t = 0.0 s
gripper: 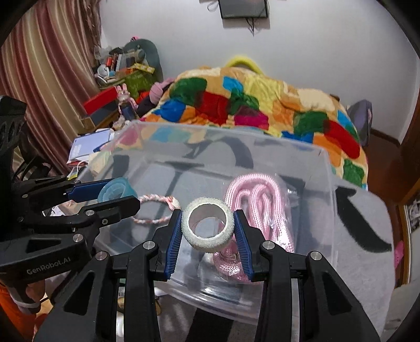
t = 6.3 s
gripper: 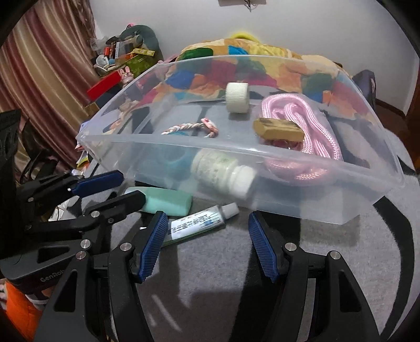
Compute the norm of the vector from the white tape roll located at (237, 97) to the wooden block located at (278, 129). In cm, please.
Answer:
8.2 centimeters
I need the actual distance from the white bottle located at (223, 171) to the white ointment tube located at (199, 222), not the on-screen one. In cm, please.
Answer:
4.8 centimeters
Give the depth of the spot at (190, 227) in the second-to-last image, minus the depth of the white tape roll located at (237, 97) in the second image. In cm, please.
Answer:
-5.8 centimeters
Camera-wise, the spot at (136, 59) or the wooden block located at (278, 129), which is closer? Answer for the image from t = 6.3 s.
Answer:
the wooden block located at (278, 129)
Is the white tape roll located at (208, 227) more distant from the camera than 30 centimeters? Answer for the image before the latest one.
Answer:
no
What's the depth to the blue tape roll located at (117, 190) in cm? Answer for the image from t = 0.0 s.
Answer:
14.6 centimeters
